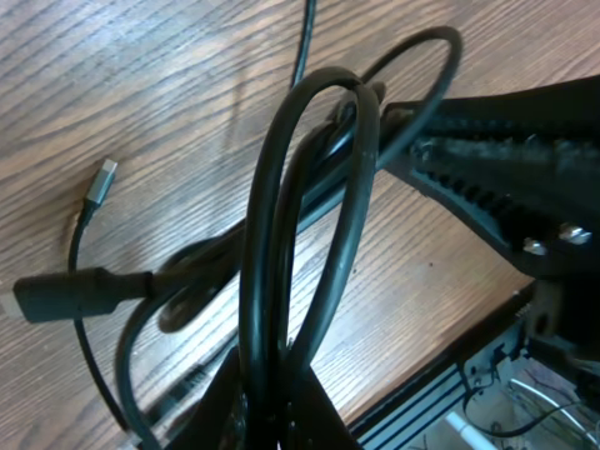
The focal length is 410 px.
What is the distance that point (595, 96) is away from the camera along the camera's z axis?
0.110 metres

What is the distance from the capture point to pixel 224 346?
0.321 metres

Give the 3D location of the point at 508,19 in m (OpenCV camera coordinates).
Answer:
(0.168, -0.167, 0.339)

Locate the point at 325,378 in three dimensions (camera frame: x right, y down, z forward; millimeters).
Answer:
(23, 142, 377)

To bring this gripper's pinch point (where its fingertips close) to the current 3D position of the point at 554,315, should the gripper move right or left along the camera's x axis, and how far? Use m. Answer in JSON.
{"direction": "right", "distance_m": 0.090}

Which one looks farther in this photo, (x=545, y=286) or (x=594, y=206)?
(x=545, y=286)

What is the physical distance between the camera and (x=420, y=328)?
40.8cm

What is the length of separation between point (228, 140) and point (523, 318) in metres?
0.346

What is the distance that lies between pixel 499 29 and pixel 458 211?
0.265 meters

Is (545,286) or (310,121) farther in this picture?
(310,121)

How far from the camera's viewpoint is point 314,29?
276 millimetres

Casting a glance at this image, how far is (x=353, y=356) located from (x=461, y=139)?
29.8cm

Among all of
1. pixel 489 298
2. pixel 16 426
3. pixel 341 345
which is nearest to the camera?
pixel 16 426

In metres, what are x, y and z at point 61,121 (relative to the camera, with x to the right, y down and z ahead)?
(-0.140, -0.061, 0.229)

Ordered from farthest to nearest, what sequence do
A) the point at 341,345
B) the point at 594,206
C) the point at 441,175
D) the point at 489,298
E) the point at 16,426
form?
the point at 489,298, the point at 341,345, the point at 16,426, the point at 441,175, the point at 594,206

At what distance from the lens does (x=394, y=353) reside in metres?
0.404

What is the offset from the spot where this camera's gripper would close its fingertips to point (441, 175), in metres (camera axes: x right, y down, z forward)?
(0.054, -0.050, 0.043)

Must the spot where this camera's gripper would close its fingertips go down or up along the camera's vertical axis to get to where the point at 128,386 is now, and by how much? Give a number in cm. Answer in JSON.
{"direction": "down", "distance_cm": 8.3}

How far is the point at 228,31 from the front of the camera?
0.253 meters

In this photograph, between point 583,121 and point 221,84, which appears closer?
point 583,121

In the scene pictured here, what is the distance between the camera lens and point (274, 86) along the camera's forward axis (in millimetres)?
276

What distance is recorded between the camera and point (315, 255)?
331 mm

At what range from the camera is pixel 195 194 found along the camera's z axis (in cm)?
27.5

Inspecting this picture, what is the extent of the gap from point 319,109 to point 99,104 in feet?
0.474

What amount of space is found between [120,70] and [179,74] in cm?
3.4

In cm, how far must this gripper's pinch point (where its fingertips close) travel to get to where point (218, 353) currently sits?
24.3
